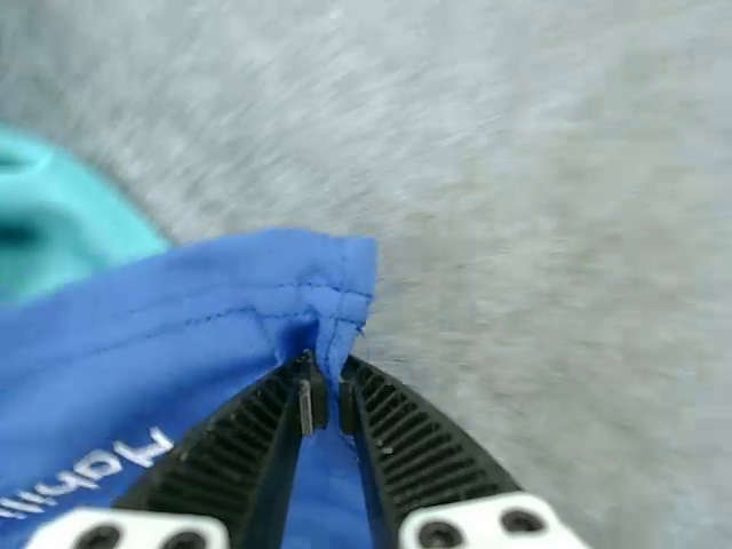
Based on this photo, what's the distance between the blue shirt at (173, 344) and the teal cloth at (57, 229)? About 0.069 meters
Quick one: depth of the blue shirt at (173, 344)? About 0.151 meters
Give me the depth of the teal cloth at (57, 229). About 0.182 meters
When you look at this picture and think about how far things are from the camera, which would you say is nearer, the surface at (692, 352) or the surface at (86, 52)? The surface at (86, 52)
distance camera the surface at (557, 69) About 0.208 meters
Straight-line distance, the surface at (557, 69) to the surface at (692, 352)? About 0.139 meters
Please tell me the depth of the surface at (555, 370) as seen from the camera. About 0.225 meters
